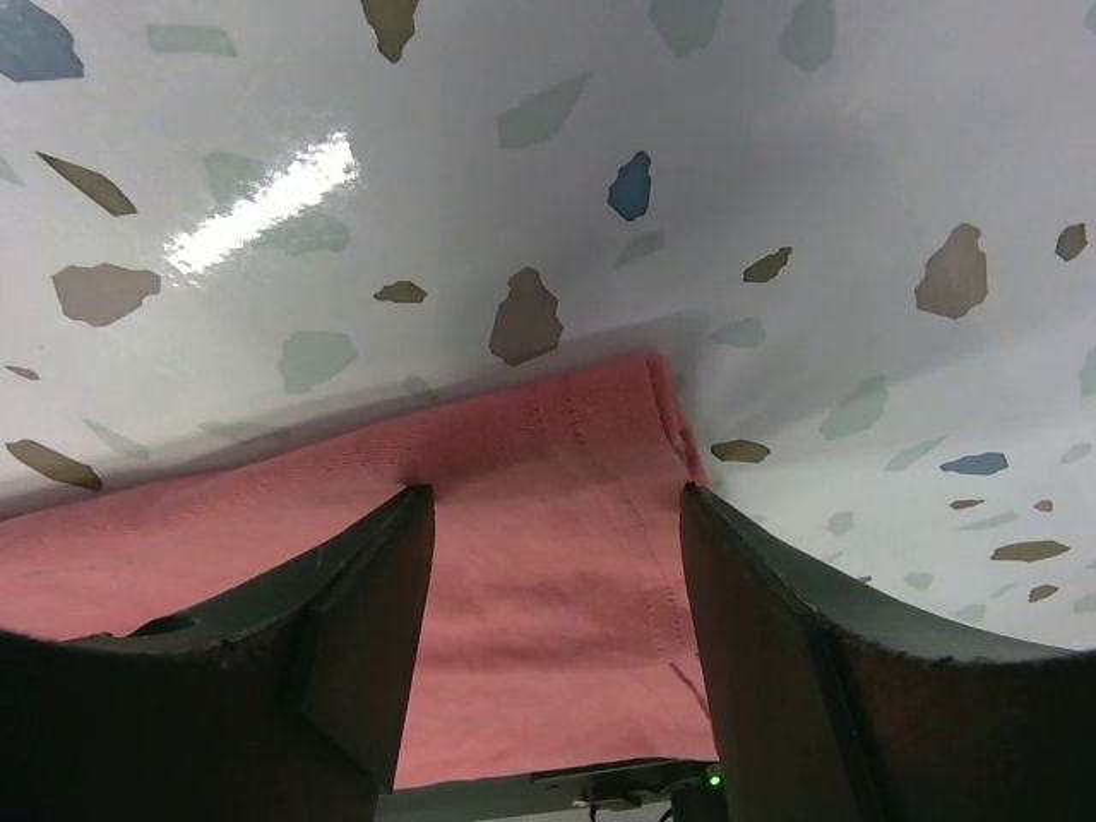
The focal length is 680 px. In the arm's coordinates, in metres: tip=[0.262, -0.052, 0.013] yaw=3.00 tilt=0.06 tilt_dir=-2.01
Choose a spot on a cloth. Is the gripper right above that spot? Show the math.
Cloth: pixel (557, 663)
Going straight down, the gripper lands at: (555, 499)
Offset right in the picture ≈ -0.001 m
Offset up in the picture ≈ -0.081 m
Picture right, in the arm's axes = (cos(yaw), sin(yaw)) = (cos(3.00), sin(3.00)) = (-0.990, 0.141)
Picture up, in the arm's axes = (-sin(yaw), cos(yaw)) = (-0.141, -0.990)
Move = offset right × picture right + offset up × picture up = -0.001 × (-0.990, 0.141) + (-0.081) × (-0.141, -0.990) = (0.012, 0.080) m
Goal = tip + move = (0.262, -0.052) + (0.012, 0.080) = (0.274, 0.028) m
Distance to move = √(0.012² + 0.080²) = 0.081 m
Lined up (within 0.02 m)? 0.081 ≥ 0.02, so no
